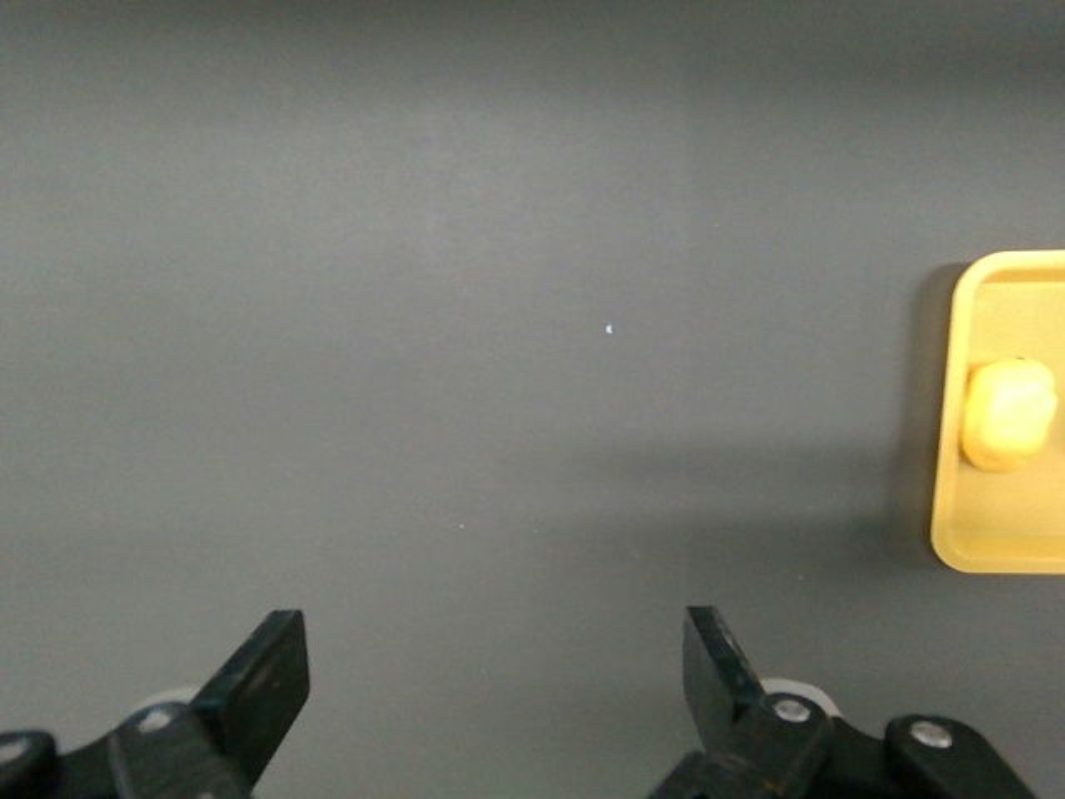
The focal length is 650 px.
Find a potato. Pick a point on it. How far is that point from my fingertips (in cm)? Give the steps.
Where the fingertips would meet: pixel (497, 650), depth ≈ 16.4 cm
Potato: pixel (1009, 415), depth ≈ 48.8 cm
Ahead = object depth - fingertip depth = 48.8 - 16.4 = 32.4 cm
Right of the fingertips ≈ 37.1 cm
Down from the fingertips ≈ -5.6 cm
Distance = √(ahead² + right² + down²) = √(32.4² + 37.1² + (-5.6)²) = 49.6 cm
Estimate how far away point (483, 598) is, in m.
0.598
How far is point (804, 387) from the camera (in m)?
0.545
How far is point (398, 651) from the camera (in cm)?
61.3
